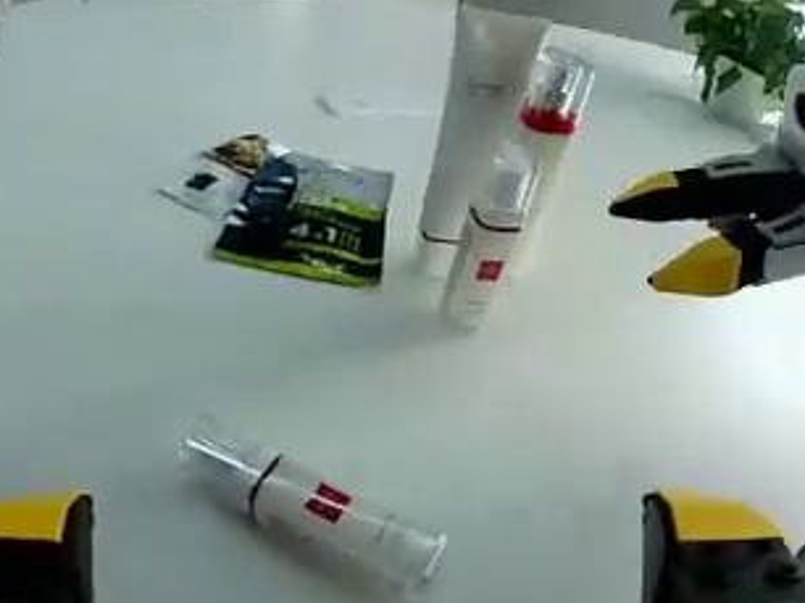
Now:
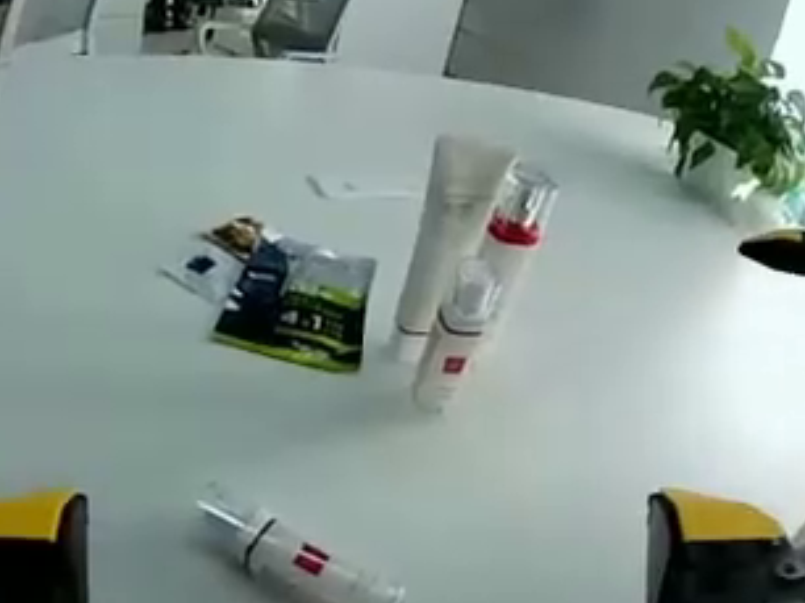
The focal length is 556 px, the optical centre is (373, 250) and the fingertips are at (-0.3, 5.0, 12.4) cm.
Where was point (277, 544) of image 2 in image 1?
[286, 486]
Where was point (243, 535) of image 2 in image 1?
[243, 477]
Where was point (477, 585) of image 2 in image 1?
[528, 528]
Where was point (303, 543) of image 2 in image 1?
[319, 484]
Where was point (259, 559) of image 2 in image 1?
[265, 506]
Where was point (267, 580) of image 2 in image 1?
[278, 532]
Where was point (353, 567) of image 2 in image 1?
[380, 511]
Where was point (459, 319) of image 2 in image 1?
[494, 213]
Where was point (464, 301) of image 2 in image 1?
[498, 193]
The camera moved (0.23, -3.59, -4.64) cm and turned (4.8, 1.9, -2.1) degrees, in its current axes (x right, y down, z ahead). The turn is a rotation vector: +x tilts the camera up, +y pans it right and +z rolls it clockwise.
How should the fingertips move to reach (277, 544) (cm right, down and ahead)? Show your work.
In image 1: (286, 486)
Lens distortion: too large to triangulate
Depth ≈ 25.8 cm
Right of the camera ≈ -5.0 cm
Down from the camera ≈ 15.3 cm
Offset = (right, down, depth) - fingertips = (-5.0, 15.3, 25.8) - (-0.3, 5.0, 12.4) = (-4.7, 10.3, 13.4) cm
Between the fingers? no
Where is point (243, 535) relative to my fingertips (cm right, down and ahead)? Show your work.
In image 1: (243, 477)
Lens distortion: too large to triangulate
Depth ≈ 26.1 cm
Right of the camera ≈ -6.9 cm
Down from the camera ≈ 15.1 cm
Offset = (right, down, depth) - fingertips = (-6.9, 15.1, 26.1) - (-0.3, 5.0, 12.4) = (-6.6, 10.1, 13.7) cm
Between the fingers? no
